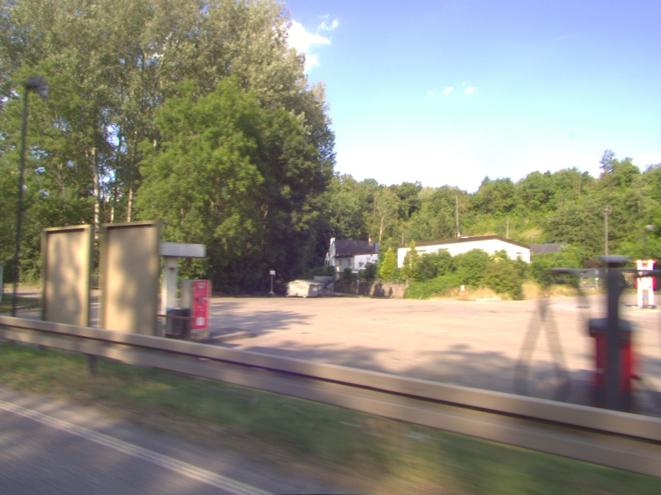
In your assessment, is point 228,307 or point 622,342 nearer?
point 622,342

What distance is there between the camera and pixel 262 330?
12.9m

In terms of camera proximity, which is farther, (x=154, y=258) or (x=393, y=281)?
(x=393, y=281)

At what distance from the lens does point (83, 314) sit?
21.8 feet

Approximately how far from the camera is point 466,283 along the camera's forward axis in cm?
4571

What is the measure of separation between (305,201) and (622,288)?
30.3m

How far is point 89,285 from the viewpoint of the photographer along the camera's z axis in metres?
6.58

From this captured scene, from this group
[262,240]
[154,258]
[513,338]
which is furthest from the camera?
[262,240]

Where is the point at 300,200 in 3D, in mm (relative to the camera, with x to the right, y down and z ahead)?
(-2606, -3886, 34794)

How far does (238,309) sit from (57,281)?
43.5 ft

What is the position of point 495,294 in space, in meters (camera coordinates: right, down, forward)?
(14.10, 3.89, 35.28)

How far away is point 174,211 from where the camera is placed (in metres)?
25.0

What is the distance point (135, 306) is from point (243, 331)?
552 centimetres

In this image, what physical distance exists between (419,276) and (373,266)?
1187cm

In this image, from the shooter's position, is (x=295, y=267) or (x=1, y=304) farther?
(x=295, y=267)

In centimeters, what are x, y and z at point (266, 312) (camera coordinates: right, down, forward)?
(-303, 293, 1896)

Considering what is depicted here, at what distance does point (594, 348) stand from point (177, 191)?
22.3m

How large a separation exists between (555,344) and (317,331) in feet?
23.0

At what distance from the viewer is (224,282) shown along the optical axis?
101 ft

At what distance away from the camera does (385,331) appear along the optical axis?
13566 mm

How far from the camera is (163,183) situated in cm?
2561

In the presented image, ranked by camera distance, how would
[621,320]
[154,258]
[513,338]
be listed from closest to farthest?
[621,320] → [154,258] → [513,338]

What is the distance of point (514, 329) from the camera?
1523cm
